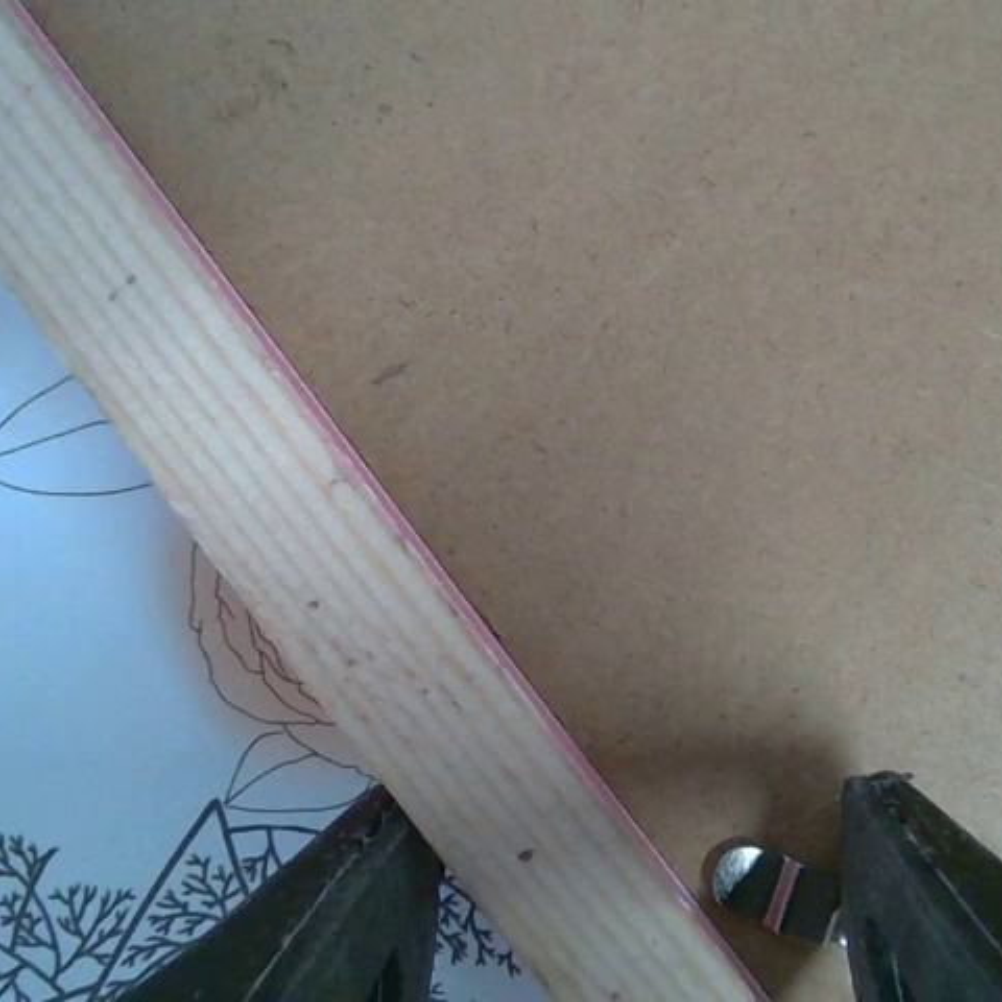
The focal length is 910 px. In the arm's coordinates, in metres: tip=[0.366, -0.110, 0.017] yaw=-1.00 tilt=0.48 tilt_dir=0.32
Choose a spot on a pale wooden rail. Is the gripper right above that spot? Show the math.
Pale wooden rail: pixel (5, 134)
Spot straight below the gripper: (637, 825)
Offset right in the image ≈ -0.061 m
Offset up in the image ≈ 0.069 m
Image right, in the arm's axes = (cos(yaw), sin(yaw)) = (cos(-1.00), sin(-1.00)) = (0.540, -0.841)
Image up, in the arm's axes = (-sin(yaw), cos(yaw)) = (0.841, 0.540)
Move = offset right × image right + offset up × image up = -0.061 × (0.540, -0.841) + 0.069 × (0.841, 0.540) = (0.025, 0.089) m
New position = tip + move = (0.366, -0.110) + (0.025, 0.089) = (0.391, -0.021) m
Distance to move = √(0.025² + 0.089²) = 0.092 m
Lined up (within 0.02 m)? 0.092 ≥ 0.02, so no
